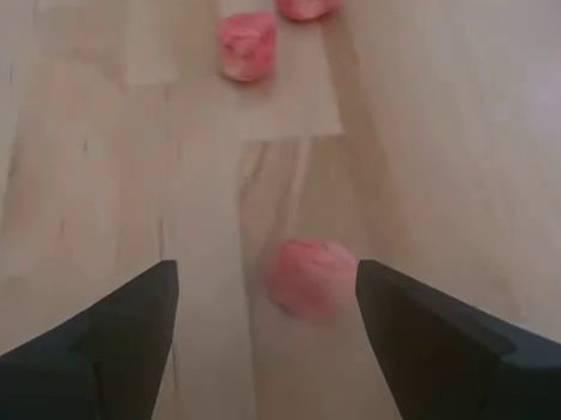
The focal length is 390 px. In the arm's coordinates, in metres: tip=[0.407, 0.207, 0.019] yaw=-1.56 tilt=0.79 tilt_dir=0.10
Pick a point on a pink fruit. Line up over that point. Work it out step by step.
Pink fruit: at (246, 34)
Where the gripper would land: (273, 286)
Offset right in the image ≈ -0.008 m
Offset up in the image ≈ 0.098 m
Image right, in the arm's axes = (cos(yaw), sin(yaw)) = (cos(-1.56), sin(-1.56)) = (0.011, -1.000)
Image up, in the arm's axes = (-sin(yaw), cos(yaw)) = (1.000, 0.011)
Move = offset right · image right + offset up · image up = -0.008 · (0.011, -1.000) + 0.098 · (1.000, 0.011) = (0.098, 0.009) m
Goal = tip + move = (0.407, 0.207) + (0.098, 0.009) = (0.505, 0.216) m
Length of the move = √(0.098² + 0.009²) = 0.098 m
Already lined up (within 0.02 m)? 0.098 ≥ 0.02, so no
